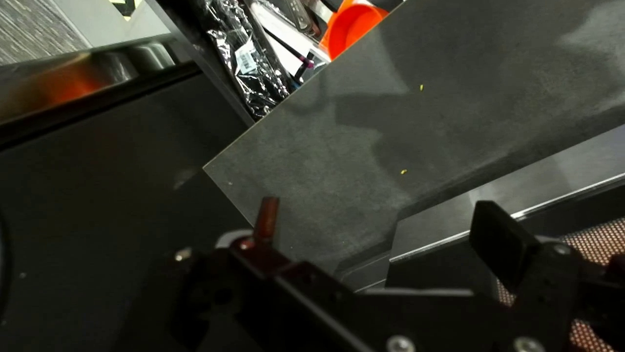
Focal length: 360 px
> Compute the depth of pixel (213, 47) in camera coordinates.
467 mm, roughly.
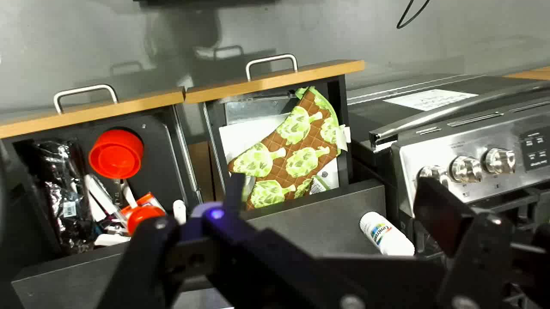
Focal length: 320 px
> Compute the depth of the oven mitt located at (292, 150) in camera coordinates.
665 mm, roughly.
